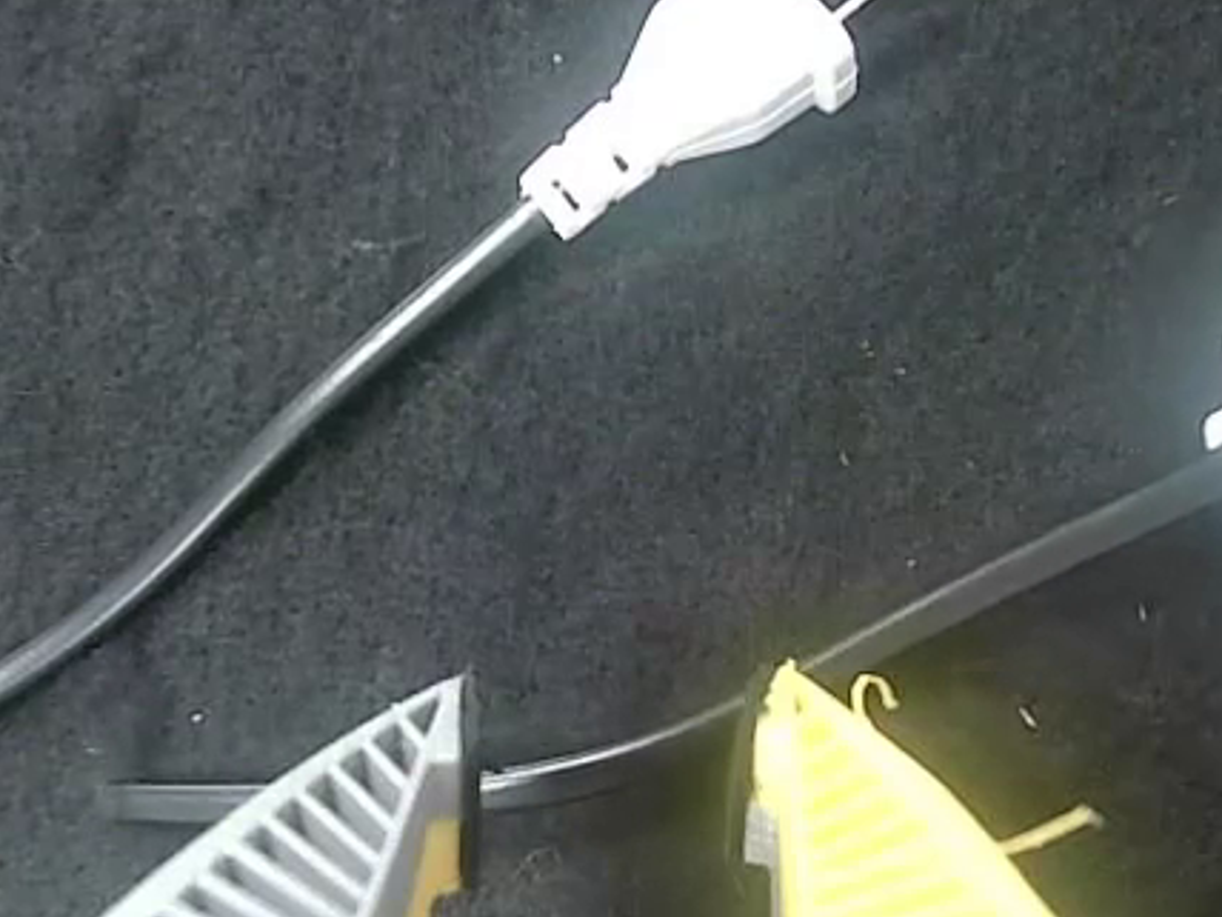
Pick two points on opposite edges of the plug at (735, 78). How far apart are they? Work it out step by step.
Physical size ≈ 2.0 cm
Edge pixels: (649, 15), (790, 118)
Apparent size = √((790 - 649)² + (118 - 15)²) = 175 px
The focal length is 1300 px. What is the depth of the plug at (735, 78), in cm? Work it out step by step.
Distance from the camera = focal length · physical size / apparent size = 1300 · 2.0 / 175 = 14.9 cm
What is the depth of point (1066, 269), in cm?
14.8
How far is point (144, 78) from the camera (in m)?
0.170
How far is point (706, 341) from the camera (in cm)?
15.3
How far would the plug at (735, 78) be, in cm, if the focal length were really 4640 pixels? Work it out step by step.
Distance from the camera = focal length · physical size / apparent size = 4640 · 2.0 / 175 = 53.0 cm
